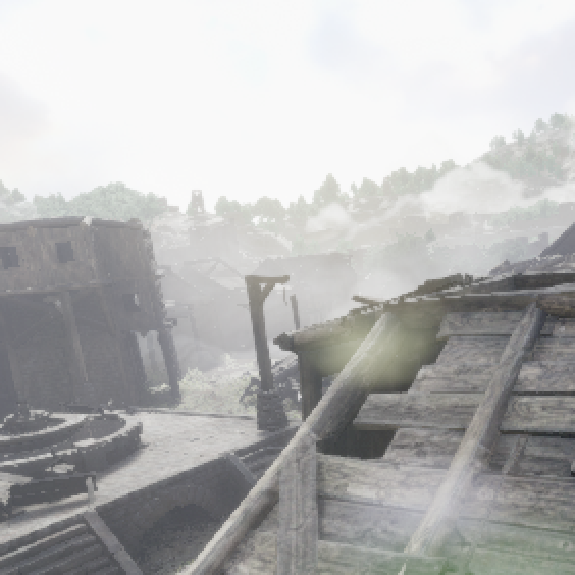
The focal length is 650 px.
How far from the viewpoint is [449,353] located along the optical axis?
28.5ft

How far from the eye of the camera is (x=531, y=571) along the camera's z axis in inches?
205

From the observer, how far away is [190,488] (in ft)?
55.8

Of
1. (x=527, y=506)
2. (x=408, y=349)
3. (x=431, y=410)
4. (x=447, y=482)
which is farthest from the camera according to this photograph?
(x=408, y=349)

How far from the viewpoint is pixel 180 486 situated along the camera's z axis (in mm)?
16777

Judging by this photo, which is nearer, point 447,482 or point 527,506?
point 527,506

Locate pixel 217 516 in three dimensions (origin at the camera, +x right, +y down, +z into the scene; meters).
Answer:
(-1.90, 6.30, 17.51)

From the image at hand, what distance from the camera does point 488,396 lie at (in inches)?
292

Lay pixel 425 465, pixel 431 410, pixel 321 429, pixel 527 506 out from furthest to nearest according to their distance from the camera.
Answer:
pixel 321 429 → pixel 431 410 → pixel 425 465 → pixel 527 506

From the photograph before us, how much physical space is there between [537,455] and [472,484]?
0.77 metres

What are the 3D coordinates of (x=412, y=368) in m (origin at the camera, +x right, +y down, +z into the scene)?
(2.00, 1.29, 10.11)

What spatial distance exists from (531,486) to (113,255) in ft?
106

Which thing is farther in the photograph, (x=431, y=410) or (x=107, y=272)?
(x=107, y=272)

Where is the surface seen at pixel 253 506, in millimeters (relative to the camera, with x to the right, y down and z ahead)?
(-398, 2645, 7656)

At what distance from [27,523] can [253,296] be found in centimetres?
893

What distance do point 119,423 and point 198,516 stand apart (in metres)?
5.53

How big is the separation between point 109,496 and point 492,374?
11.4 meters

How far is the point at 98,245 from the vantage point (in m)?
36.1

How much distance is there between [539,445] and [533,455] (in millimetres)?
155

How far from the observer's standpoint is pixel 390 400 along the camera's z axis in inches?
332

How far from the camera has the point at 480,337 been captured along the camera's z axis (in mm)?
8690

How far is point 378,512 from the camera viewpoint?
6.73 metres

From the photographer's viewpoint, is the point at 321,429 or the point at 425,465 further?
the point at 321,429
